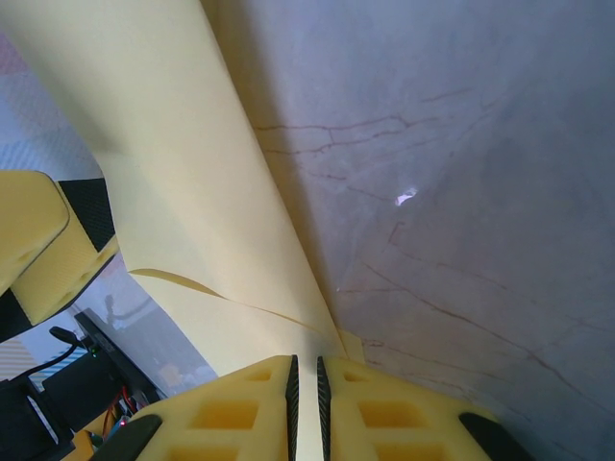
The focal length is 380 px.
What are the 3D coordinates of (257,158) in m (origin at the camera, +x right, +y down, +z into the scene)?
(-0.009, -0.014, 0.072)

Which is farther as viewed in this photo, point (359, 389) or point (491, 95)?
point (359, 389)

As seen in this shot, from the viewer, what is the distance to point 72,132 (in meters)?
0.15

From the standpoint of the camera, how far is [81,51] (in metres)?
0.10

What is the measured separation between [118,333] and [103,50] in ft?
0.97

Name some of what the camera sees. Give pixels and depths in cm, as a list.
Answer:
- paper [174, 173]: 9.4 cm

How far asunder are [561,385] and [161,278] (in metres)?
0.12

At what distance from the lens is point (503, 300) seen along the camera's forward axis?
0.05 m

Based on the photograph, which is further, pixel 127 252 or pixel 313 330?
pixel 127 252

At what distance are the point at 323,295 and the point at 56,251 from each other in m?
0.11

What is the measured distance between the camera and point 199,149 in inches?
3.24

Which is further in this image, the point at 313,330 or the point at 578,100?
the point at 313,330

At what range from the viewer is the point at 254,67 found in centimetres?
6.3

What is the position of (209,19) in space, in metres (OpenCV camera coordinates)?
(-0.016, -0.037, 0.065)

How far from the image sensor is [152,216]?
0.12 meters

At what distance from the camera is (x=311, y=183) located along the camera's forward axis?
6.7cm

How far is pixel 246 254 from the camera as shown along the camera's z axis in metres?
0.09

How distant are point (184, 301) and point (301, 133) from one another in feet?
0.30
